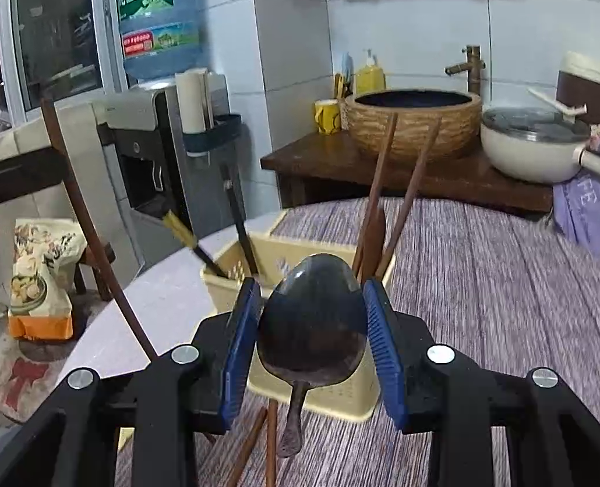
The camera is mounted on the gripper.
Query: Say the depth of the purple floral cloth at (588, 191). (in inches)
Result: The camera is 22.0 in from the purple floral cloth at (588, 191).
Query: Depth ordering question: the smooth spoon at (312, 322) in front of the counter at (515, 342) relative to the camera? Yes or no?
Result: Yes
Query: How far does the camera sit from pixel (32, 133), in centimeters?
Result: Looks like 83.7 cm.
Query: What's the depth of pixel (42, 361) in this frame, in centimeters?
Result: Roughly 50.5 cm from the viewpoint.
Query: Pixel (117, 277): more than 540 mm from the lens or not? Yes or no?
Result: Yes
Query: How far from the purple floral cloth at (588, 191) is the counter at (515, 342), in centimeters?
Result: It comes to 46.6 cm.
